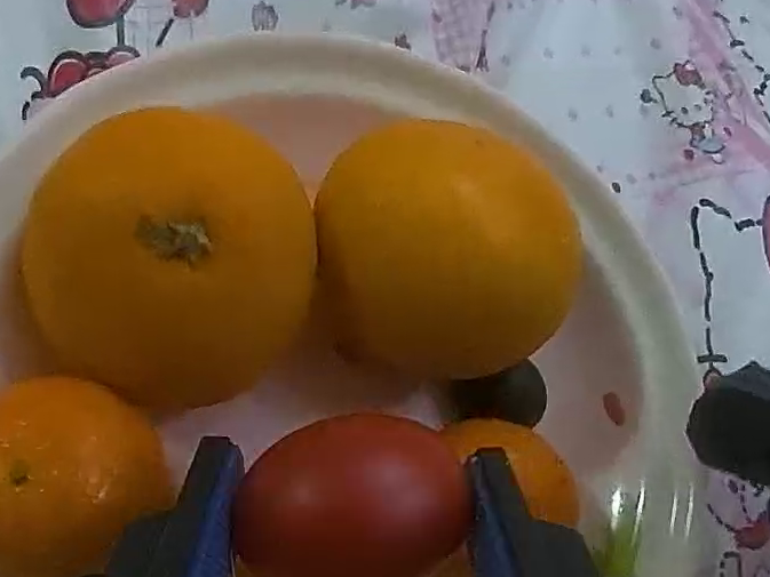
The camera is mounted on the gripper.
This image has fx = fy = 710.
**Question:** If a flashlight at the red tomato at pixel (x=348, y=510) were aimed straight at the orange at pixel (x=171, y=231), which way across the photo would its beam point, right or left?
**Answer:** Left

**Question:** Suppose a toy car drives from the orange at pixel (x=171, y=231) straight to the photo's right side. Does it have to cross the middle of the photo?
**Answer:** Yes

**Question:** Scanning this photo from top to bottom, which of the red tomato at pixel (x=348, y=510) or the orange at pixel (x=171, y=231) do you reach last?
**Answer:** The red tomato

